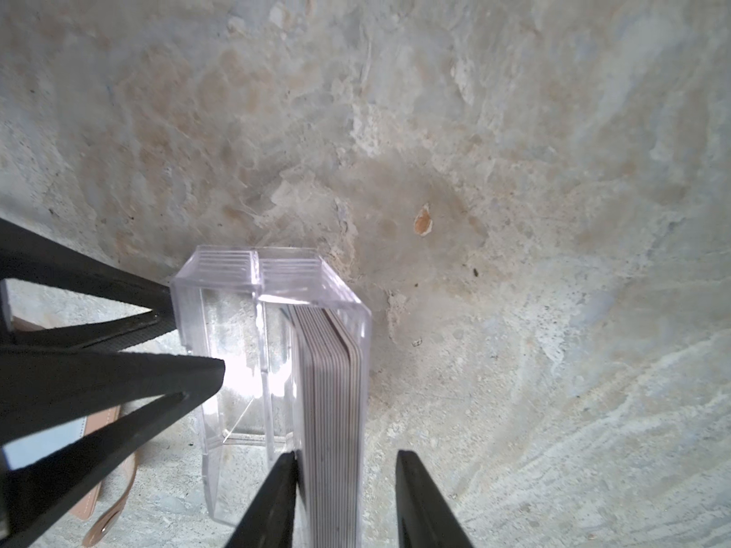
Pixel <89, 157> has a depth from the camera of 5 inches.
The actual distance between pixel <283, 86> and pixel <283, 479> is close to 5 inches.
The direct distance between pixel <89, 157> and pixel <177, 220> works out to 2 inches.
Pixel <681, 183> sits 5 inches from the camera.
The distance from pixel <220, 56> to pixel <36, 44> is 3 inches.
